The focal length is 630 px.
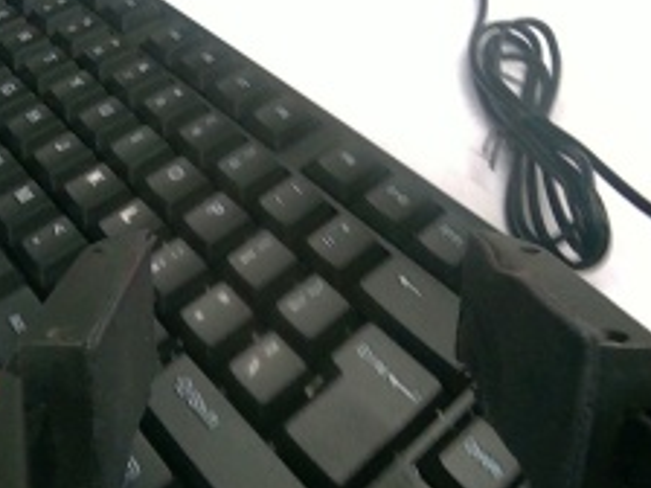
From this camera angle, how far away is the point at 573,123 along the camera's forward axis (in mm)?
234

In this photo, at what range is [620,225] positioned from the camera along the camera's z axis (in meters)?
0.204

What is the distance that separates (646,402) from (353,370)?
0.076 meters

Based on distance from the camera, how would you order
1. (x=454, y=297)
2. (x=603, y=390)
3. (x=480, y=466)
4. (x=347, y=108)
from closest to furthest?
(x=603, y=390)
(x=480, y=466)
(x=454, y=297)
(x=347, y=108)

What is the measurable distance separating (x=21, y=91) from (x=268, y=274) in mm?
112

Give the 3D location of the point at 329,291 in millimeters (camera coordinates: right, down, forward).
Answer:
(1, 12, 156)

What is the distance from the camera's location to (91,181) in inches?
6.90

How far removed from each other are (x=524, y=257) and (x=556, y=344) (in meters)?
0.018

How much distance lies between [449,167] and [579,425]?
0.487 feet

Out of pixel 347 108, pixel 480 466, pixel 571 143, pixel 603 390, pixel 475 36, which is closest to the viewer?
pixel 603 390

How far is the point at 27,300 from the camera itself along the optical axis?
152mm

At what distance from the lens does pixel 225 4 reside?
10.63 inches

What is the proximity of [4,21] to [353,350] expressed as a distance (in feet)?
0.600

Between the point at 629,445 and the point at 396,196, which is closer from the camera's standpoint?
the point at 629,445

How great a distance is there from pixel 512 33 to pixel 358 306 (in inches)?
5.85

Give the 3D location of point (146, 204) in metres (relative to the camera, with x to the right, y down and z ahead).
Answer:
(-0.052, -0.011, 0.179)

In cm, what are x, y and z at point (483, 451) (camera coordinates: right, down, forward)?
(3.2, 4.3, 13.5)

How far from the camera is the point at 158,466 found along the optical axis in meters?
0.129

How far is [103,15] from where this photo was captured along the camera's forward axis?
234 mm

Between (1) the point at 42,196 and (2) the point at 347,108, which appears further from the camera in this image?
(2) the point at 347,108

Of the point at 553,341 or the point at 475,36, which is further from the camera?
the point at 475,36

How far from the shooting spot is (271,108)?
0.196 meters

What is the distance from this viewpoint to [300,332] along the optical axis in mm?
149
